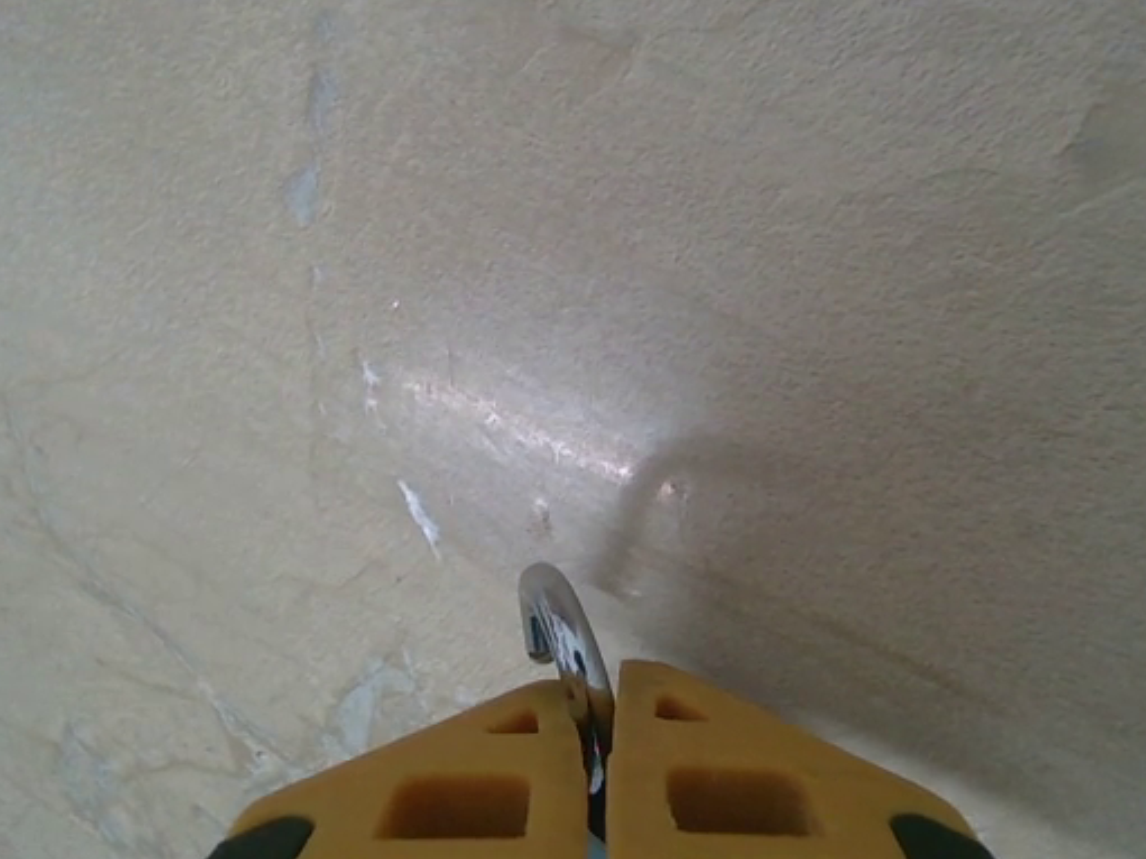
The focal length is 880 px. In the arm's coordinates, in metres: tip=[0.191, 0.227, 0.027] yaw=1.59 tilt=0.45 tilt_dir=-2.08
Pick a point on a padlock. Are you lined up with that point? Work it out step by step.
Padlock: at (561, 638)
Going straight down, the gripper lands at: (658, 666)
Error right in the image ≈ -0.006 m
Error up in the image ≈ 0.010 m
Image right, in the arm's axes = (cos(yaw), sin(yaw)) = (cos(1.59), sin(1.59)) = (-0.019, 1.000)
Image up, in the arm's axes = (-sin(yaw), cos(yaw)) = (-1.000, -0.019)
Move = error right × image right + error up × image up = -0.006 × (-0.019, 1.000) + 0.010 × (-1.000, -0.019) = (-0.010, -0.006) m
New position = tip + move = (0.191, 0.227) + (-0.010, -0.006) = (0.181, 0.221) m
Distance to move = √((-0.010)² + (-0.006)²) = 0.012 m
Lined up (within 0.02 m)? 0.012 < 0.02, so yes
